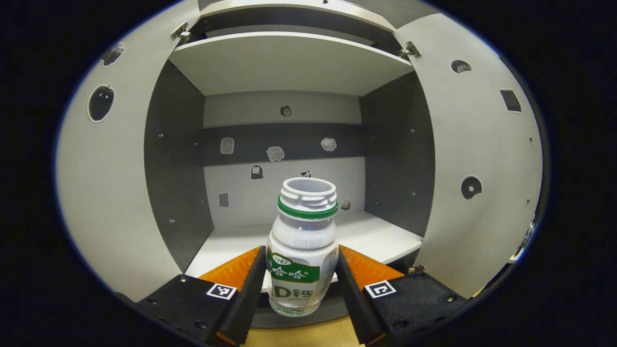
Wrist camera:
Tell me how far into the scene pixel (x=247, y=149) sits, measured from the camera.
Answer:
The depth is 41.8 centimetres.
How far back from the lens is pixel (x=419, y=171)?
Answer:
Its depth is about 30.5 centimetres.
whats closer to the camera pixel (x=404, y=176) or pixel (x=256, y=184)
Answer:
Pixel (x=404, y=176) is nearer the lens.
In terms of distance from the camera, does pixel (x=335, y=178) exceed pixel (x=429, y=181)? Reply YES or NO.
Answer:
YES
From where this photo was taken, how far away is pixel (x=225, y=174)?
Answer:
That's 40.8 centimetres.
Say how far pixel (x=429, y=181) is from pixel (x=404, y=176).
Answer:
Around 8.4 centimetres.
